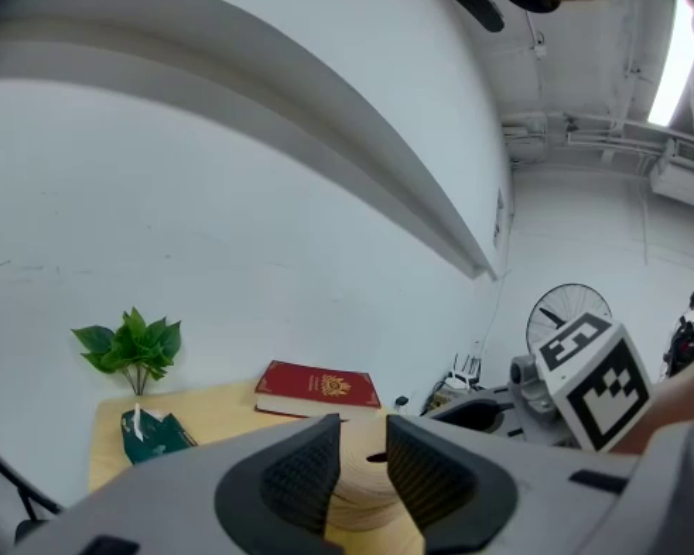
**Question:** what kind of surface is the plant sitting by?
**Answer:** it's by a light wooden tabletop against a white wall.

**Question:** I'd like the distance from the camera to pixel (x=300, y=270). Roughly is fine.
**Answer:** 605 mm

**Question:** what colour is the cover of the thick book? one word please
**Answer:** red

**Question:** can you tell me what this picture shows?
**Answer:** a gripper's view of a wooden table with a book, a green packet and a leafy plant by a white wall, with a fan and a cube with black and white markers off to the right.

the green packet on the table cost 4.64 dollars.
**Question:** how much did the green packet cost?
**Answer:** 4.64 dollars

